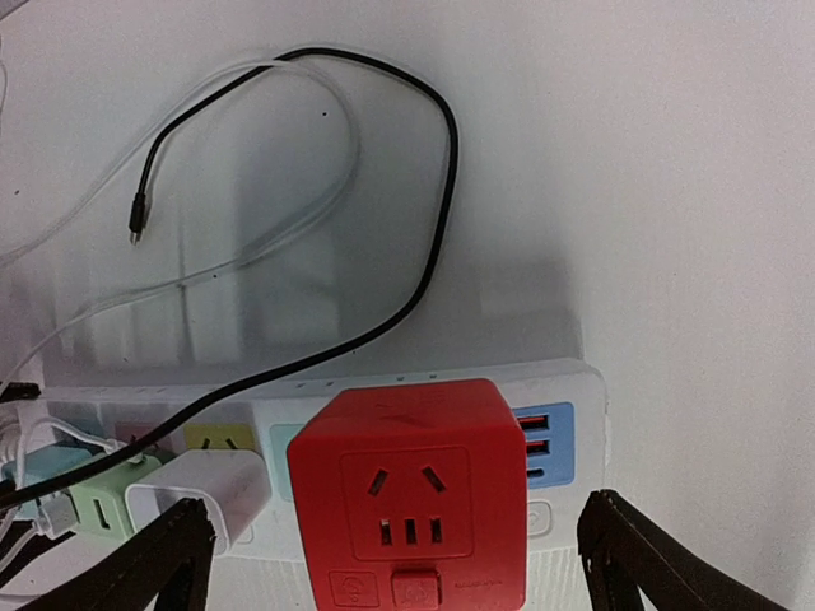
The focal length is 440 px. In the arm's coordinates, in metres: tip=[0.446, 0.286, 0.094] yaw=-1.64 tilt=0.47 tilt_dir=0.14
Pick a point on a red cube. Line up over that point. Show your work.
Red cube: pixel (408, 490)
Going straight down, the gripper lands at: (398, 515)
Offset right in the picture ≈ 0.002 m
Offset up in the picture ≈ 0.007 m
Picture right, in the arm's axes = (cos(yaw), sin(yaw)) = (cos(-1.64), sin(-1.64)) = (-0.069, -0.998)
Picture up, in the arm's axes = (-sin(yaw), cos(yaw)) = (0.998, -0.069)
Move = offset right · picture right + offset up · picture up = 0.002 · (-0.069, -0.998) + 0.007 · (0.998, -0.069) = (0.007, -0.002) m
Target = tip + move = (0.446, 0.286) + (0.007, -0.002) = (0.453, 0.284) m
Length of the move = √(0.007² + (-0.002)²) = 0.007 m
Already lined up (within 0.02 m)? 0.007 < 0.02, so yes
